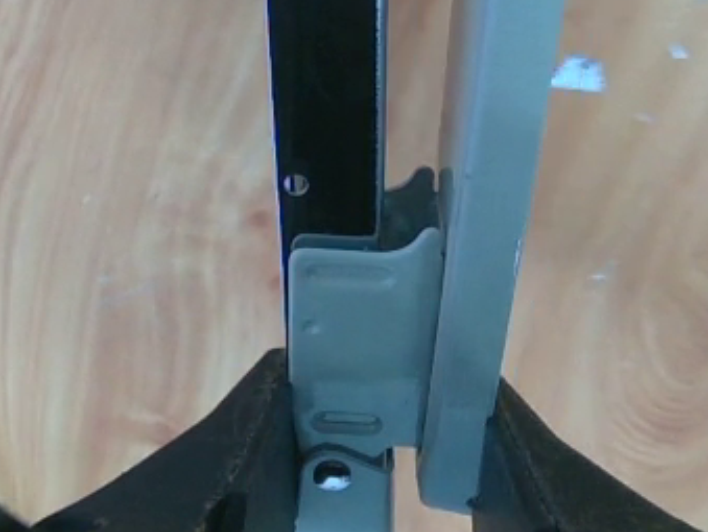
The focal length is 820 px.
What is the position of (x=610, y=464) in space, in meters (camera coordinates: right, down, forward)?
(0.070, 0.054, 0.217)

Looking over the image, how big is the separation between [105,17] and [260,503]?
0.138 metres

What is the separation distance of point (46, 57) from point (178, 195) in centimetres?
4.5

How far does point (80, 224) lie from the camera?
0.228 m

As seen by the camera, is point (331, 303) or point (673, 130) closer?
point (331, 303)

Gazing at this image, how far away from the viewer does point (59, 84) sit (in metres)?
0.206

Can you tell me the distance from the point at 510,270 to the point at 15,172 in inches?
6.54

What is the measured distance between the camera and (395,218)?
0.114 m

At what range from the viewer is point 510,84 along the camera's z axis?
90 millimetres

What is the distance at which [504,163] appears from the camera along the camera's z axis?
0.315 ft

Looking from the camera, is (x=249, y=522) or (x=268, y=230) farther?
(x=268, y=230)

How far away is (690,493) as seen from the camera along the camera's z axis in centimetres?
21.4

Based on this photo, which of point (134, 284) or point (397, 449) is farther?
point (134, 284)

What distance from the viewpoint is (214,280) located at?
224 mm

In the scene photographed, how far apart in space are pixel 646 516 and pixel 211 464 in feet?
0.155

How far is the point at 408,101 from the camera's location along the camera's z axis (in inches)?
7.11

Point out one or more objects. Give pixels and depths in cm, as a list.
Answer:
- stapler (516, 80): 9.0 cm

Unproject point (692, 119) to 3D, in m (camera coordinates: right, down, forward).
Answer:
(0.069, -0.030, 0.164)
